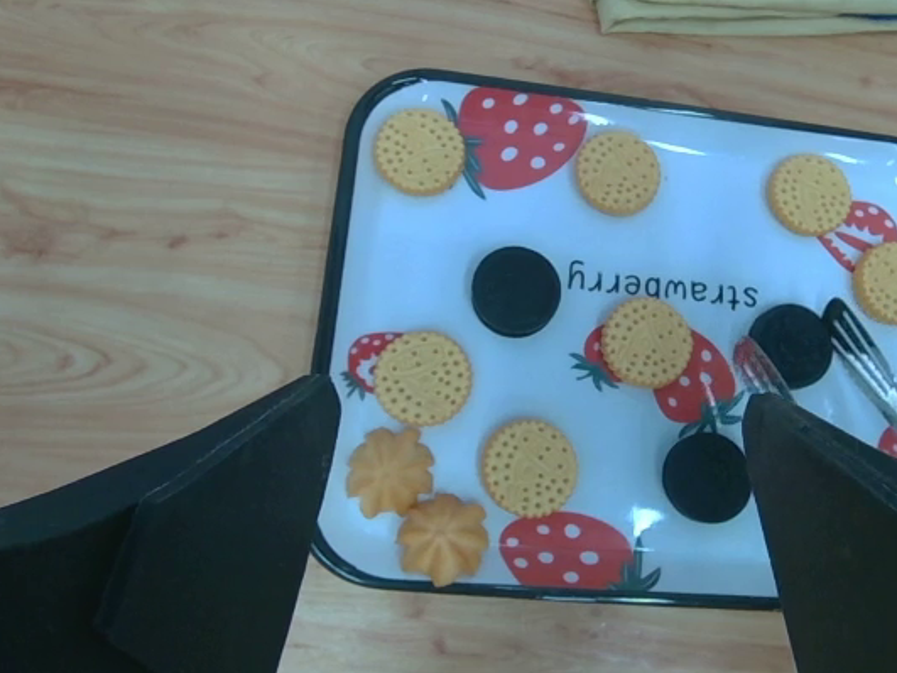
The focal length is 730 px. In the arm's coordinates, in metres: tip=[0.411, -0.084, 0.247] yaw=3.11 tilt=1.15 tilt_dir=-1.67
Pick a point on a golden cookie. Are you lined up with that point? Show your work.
Golden cookie: at (527, 460)
Spot straight below the gripper: (473, 469)
Offset right in the picture ≈ 0.027 m
Offset up in the picture ≈ 0.005 m
Picture right, in the arm's axes = (cos(yaw), sin(yaw)) = (cos(3.11), sin(3.11)) = (-1.000, 0.032)
Picture up, in the arm's axes = (-sin(yaw), cos(yaw)) = (-0.032, -1.000)
Move = offset right × picture right + offset up × picture up = 0.027 × (-1.000, 0.032) + 0.005 × (-0.032, -1.000) = (-0.027, -0.004) m
Goal = tip + move = (0.411, -0.084) + (-0.027, -0.004) = (0.384, -0.088) m
Length of the move = √((-0.027)² + (-0.004)²) = 0.027 m
Lined up (within 0.02 m)? 0.027 ≥ 0.02, so no
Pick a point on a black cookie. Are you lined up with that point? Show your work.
Black cookie: at (517, 279)
Spot straight below the gripper: (473, 469)
Offset right in the picture ≈ 0.019 m
Offset up in the picture ≈ 0.098 m
Picture right, in the arm's axes = (cos(yaw), sin(yaw)) = (cos(3.11), sin(3.11)) = (-1.000, 0.032)
Picture up, in the arm's axes = (-sin(yaw), cos(yaw)) = (-0.032, -1.000)
Move = offset right × picture right + offset up × picture up = 0.019 × (-1.000, 0.032) + 0.098 × (-0.032, -1.000) = (-0.022, -0.097) m
Goal = tip + move = (0.411, -0.084) + (-0.022, -0.097) = (0.389, -0.181) m
Length of the move = √((-0.022)² + (-0.097)²) = 0.099 m
Lined up (within 0.02 m)? 0.099 ≥ 0.02, so no
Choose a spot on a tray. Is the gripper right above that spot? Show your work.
Tray: at (701, 252)
Spot straight below the gripper: (473, 469)
Offset right in the picture ≈ 0.122 m
Offset up in the picture ≈ 0.121 m
Picture right, in the arm's axes = (cos(yaw), sin(yaw)) = (cos(3.11), sin(3.11)) = (-1.000, 0.032)
Picture up, in the arm's axes = (-sin(yaw), cos(yaw)) = (-0.032, -1.000)
Move = offset right × picture right + offset up × picture up = 0.122 × (-1.000, 0.032) + 0.121 × (-0.032, -1.000) = (-0.126, -0.117) m
Goal = tip + move = (0.411, -0.084) + (-0.126, -0.117) = (0.285, -0.201) m
Length of the move = √((-0.126)² + (-0.117)²) = 0.172 m
Lined up (within 0.02 m)? 0.172 ≥ 0.02, so no
